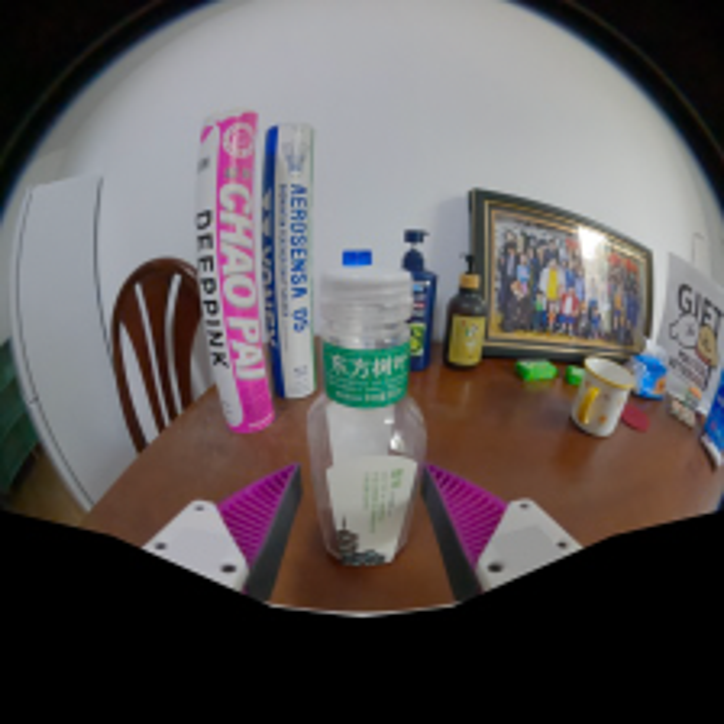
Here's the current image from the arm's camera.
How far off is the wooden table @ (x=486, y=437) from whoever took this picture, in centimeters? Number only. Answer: 31.6
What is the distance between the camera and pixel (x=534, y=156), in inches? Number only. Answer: 16.9
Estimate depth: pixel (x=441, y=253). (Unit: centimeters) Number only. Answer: 56.1
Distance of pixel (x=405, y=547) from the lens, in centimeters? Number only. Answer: 19.1
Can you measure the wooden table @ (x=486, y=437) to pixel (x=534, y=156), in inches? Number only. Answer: 25.3
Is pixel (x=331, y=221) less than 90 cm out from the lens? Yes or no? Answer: yes
